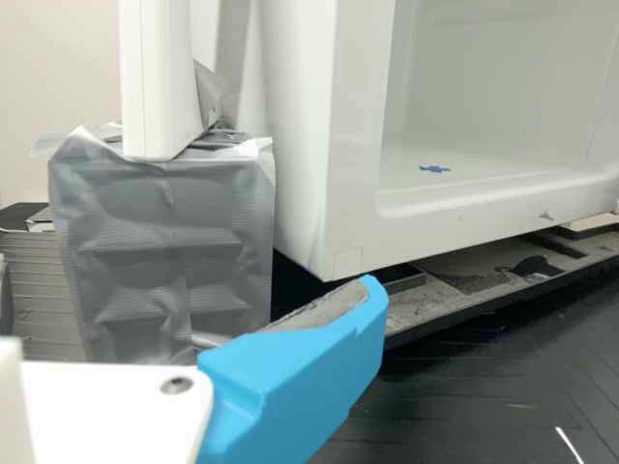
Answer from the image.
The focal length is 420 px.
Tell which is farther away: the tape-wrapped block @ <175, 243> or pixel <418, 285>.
pixel <418, 285>
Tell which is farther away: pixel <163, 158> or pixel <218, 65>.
pixel <218, 65>
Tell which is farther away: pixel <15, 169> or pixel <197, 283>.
pixel <15, 169>
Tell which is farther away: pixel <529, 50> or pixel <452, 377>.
pixel <529, 50>
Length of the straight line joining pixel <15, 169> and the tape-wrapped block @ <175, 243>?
~26.8 in
